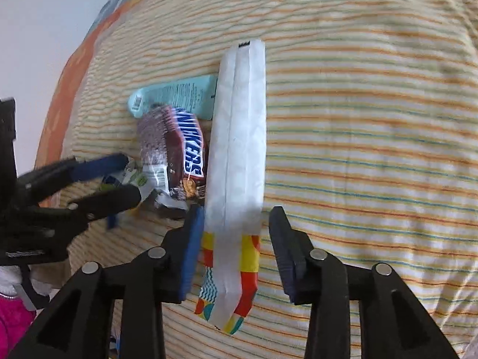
Do you know how wide the long white wrapper is? A rough figure will do. Tell me briefly. Maybe 0.03 meters.
Which lies at the greater depth: the pale blue packet or the striped blanket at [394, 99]? Tell me briefly. The pale blue packet, by depth.
